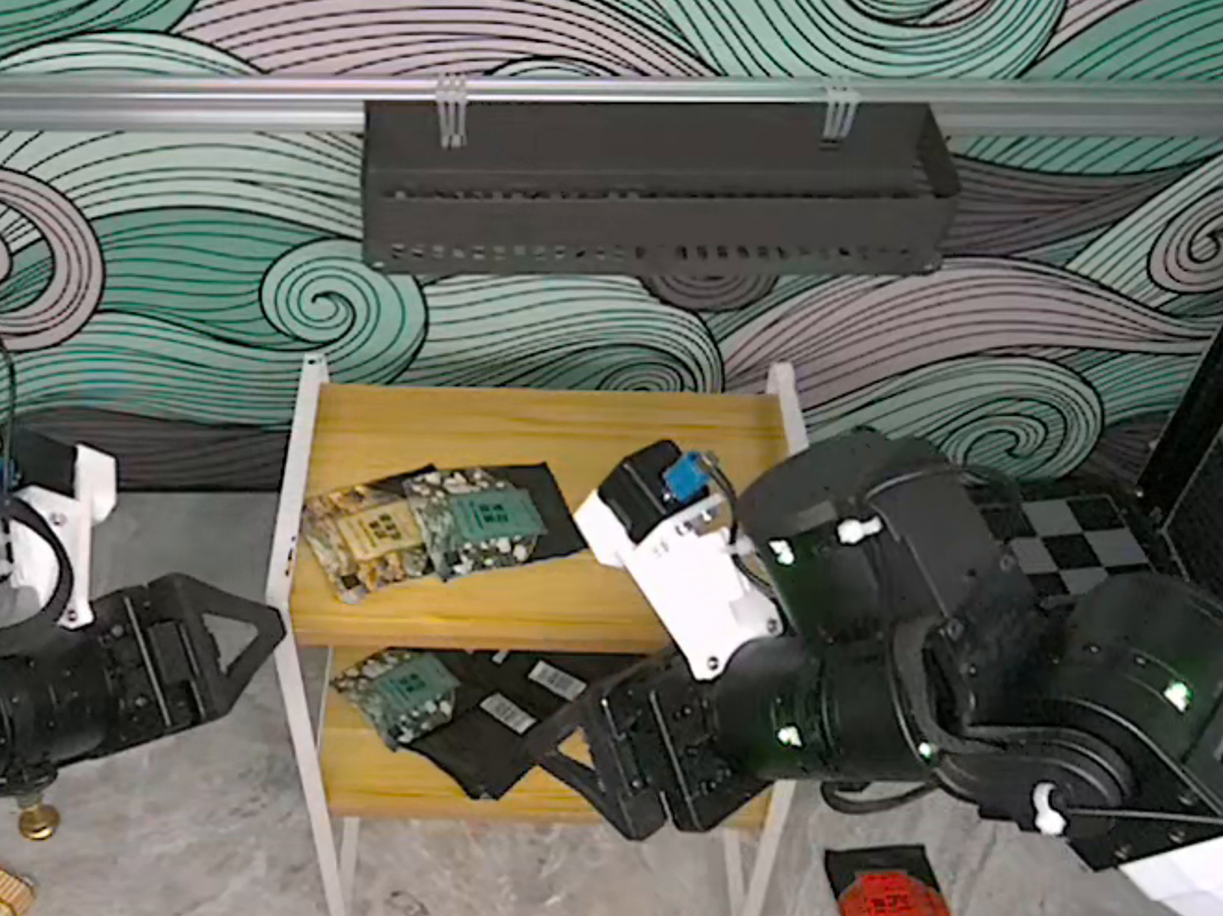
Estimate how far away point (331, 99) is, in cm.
96.3
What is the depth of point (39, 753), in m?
0.559
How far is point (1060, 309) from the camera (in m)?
1.142
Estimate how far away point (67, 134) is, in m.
1.015
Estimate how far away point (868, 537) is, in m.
0.426
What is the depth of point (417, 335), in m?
1.164
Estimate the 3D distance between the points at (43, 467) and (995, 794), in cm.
41.9
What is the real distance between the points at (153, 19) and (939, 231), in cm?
56.2
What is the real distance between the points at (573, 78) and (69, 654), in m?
0.619
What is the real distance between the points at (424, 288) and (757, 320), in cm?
28.4
